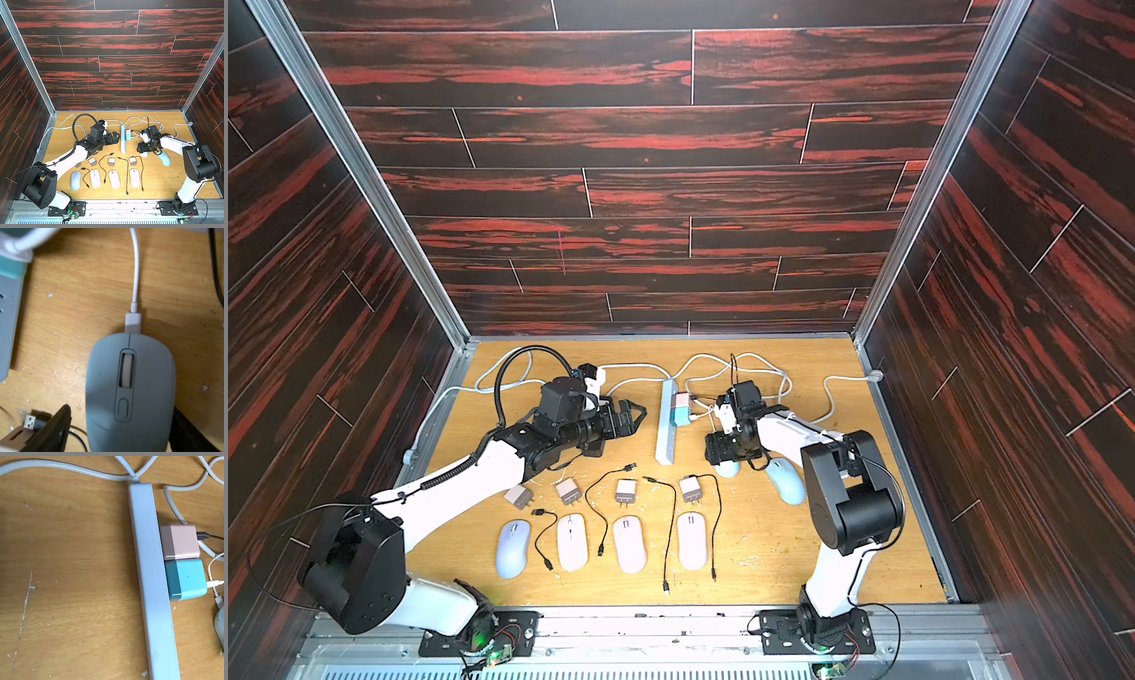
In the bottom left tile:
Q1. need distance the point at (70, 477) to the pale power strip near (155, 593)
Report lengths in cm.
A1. 17 cm

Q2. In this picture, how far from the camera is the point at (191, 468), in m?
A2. 0.38 m

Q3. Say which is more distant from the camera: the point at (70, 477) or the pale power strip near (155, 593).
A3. the point at (70, 477)

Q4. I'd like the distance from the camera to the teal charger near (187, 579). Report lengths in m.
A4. 0.24 m

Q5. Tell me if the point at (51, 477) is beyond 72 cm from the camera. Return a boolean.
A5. false

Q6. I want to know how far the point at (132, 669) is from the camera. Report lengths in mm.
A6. 254 mm

